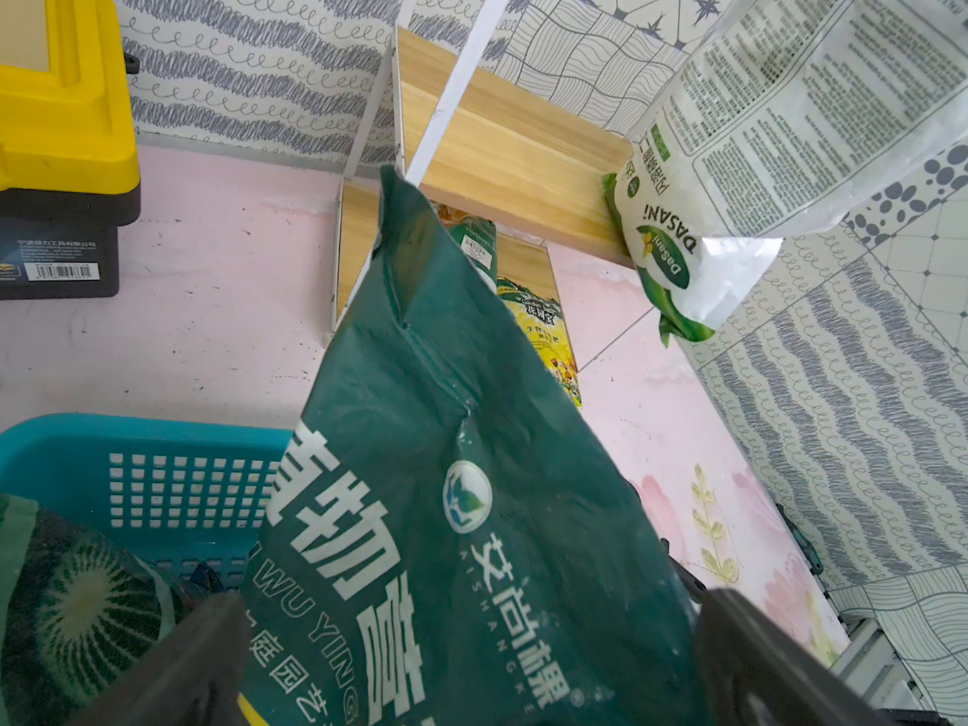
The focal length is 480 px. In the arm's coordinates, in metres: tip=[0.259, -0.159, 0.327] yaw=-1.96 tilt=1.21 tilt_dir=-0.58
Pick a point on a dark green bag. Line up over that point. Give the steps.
Dark green bag: at (465, 524)
Where the gripper would land: (367, 677)
Offset right in the image ≈ 0.007 m
Offset up in the image ≈ 0.026 m
Image right, in the arm's axes = (cos(yaw), sin(yaw)) = (cos(-1.96), sin(-1.96)) = (-0.379, -0.925)
Image up, in the arm's axes = (-sin(yaw), cos(yaw)) = (0.925, -0.379)
Move = offset right × image right + offset up × image up = 0.007 × (-0.379, -0.925) + 0.026 × (0.925, -0.379) = (0.021, -0.016) m
Target = tip + move = (0.259, -0.159) + (0.021, -0.016) = (0.280, -0.175) m
Length of the move = √(0.021² + (-0.016)²) = 0.026 m
Lined up before moving (within 0.02 m)? 0.026 ≥ 0.02, so no
